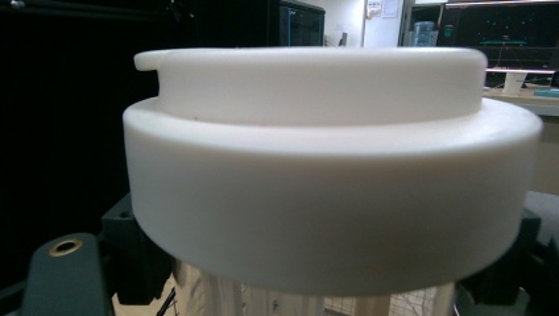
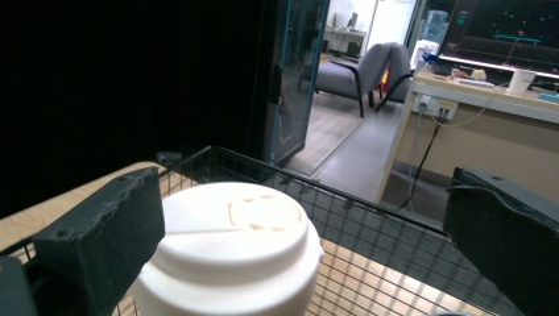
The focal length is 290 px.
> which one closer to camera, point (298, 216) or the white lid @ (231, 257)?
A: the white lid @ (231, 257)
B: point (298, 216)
A
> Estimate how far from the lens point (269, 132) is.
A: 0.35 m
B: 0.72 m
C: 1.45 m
C
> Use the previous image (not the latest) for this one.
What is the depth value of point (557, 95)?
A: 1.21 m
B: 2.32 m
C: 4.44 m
A
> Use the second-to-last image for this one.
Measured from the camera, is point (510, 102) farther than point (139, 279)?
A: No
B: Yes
B
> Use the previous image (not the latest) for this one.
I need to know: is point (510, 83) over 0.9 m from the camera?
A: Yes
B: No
A
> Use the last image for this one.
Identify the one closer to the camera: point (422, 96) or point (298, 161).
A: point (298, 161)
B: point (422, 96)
B
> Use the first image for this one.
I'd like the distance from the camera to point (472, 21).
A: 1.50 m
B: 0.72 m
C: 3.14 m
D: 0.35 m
A
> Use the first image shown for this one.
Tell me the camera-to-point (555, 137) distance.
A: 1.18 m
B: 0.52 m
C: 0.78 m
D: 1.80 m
A
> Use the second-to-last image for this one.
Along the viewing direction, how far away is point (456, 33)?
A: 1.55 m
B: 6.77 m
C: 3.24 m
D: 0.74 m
A
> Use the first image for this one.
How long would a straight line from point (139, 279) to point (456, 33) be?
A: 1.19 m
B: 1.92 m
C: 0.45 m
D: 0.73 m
B
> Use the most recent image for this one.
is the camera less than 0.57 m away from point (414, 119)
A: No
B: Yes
A
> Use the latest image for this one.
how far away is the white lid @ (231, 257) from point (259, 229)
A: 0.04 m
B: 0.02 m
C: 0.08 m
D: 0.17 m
B
